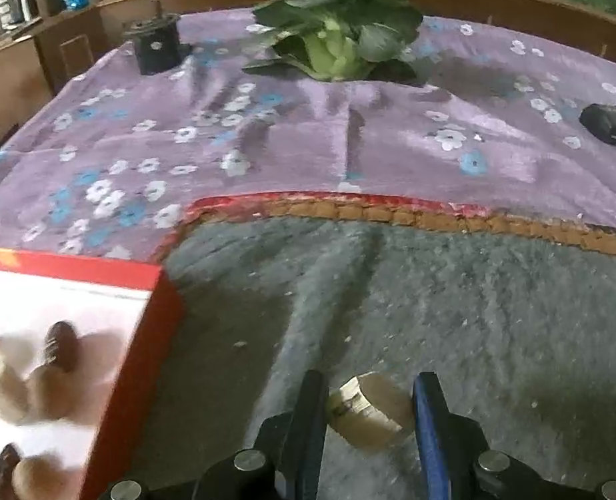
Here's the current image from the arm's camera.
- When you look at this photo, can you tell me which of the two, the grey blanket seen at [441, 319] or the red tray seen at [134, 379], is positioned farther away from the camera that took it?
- The grey blanket is the farther one.
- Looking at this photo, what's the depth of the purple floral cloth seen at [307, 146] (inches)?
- Roughly 12.0 inches.
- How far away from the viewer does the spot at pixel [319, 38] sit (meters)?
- I'd estimate 0.347 meters.
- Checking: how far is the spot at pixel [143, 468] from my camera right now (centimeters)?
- Its depth is about 14.7 centimeters.
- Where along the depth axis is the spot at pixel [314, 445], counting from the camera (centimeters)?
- Its depth is about 8.9 centimeters.
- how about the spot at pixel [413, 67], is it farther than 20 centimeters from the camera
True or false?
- True
